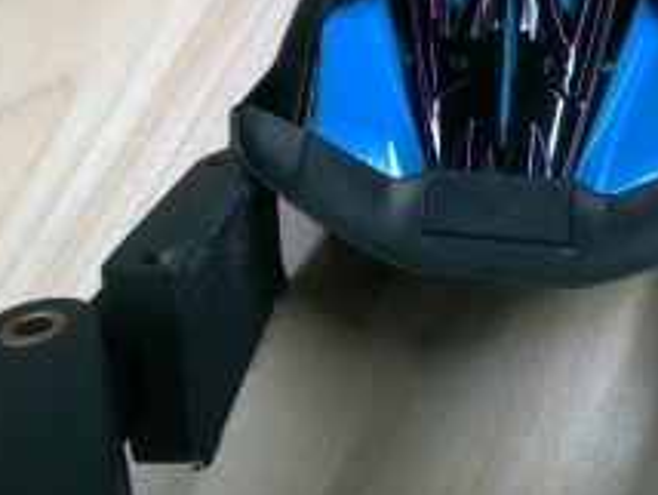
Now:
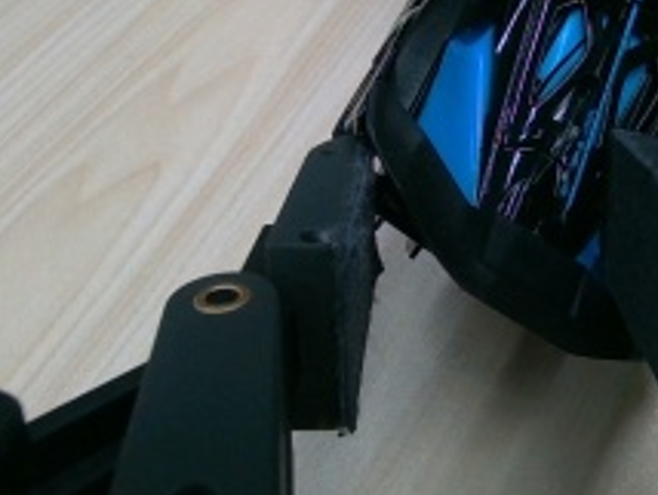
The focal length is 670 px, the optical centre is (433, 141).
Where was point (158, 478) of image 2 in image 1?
on the gripper
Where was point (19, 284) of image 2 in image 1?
out of view
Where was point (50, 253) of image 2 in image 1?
out of view
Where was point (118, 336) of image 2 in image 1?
hidden
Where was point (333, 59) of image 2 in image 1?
out of view
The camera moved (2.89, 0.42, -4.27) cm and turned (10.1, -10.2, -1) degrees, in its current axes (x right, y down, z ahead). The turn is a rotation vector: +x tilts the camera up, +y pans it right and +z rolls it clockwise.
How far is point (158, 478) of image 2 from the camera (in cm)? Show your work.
Same point in image 1: it moves with the camera, so can't triangulate
Estimated depth: about 4.8 cm
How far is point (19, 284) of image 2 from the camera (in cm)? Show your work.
Same point in image 1: out of view, so can't triangulate
Estimated depth: about 16.6 cm
